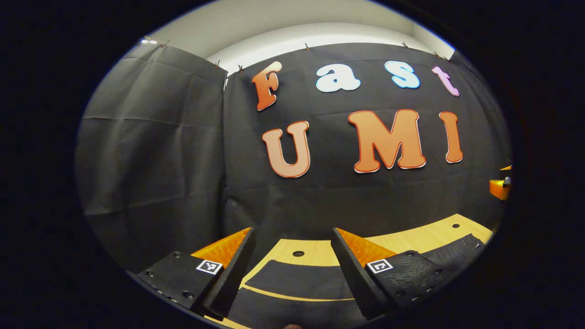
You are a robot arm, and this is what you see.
Point [316, 118] vs point [237, 98], which is nearer the lens?
Answer:
point [316, 118]
What is the distance between point [346, 106] and point [237, 98], measured point to point, in cm?
Answer:
roughly 72.1 cm
Let me know the depth of point [252, 143]. Measure in cm.
Answer:
roughly 85.7 cm
is point [369, 130] nearer to camera compared to point [272, 74]
Answer:
yes
Give me the range from the camera to point [323, 96]. Measure in cm.
Answer:
roughly 65.6 cm
dist point [272, 74] to point [369, 130], in cm?
Answer:
roughly 70.2 cm
Judging from the image, how far is point [316, 118] from point [252, 143], in cm?
Answer:
roughly 42.0 cm
how far away is point [346, 106] from the camera in this shot
Measure in cm.
Answer:
roughly 61.7 cm
